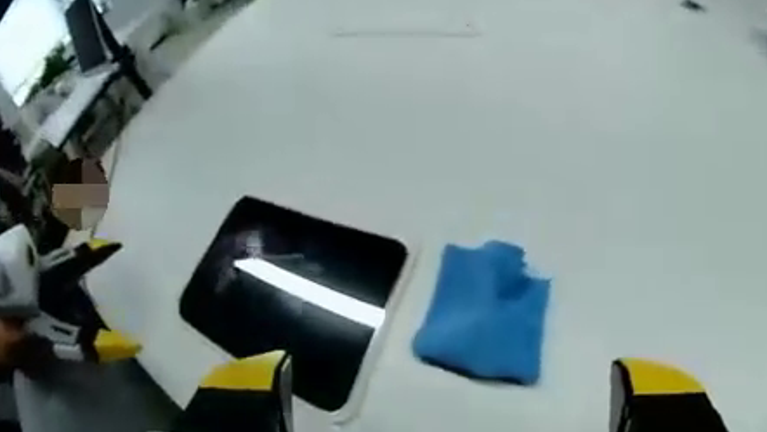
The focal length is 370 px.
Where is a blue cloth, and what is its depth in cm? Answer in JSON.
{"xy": [486, 314], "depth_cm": 24.8}
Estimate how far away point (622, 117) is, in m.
0.362
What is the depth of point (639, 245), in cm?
27.6
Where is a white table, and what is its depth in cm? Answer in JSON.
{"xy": [587, 106], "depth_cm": 37.9}
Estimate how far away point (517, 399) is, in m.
0.227
